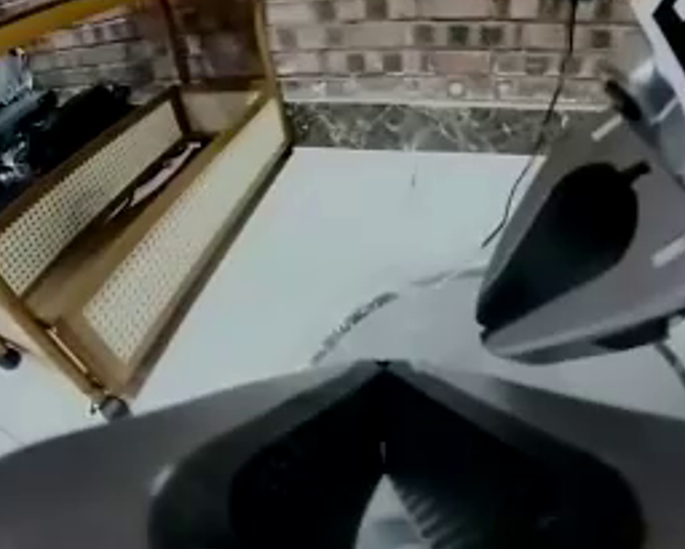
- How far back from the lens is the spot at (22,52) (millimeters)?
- Around 954 mm.
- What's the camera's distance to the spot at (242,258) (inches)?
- Around 27 in.
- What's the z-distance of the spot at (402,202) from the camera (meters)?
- Around 0.75 m.
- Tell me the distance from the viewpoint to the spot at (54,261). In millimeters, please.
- Around 650 mm.
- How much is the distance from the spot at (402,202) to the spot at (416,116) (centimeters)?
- Around 21 cm.
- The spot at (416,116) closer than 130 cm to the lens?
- Yes.
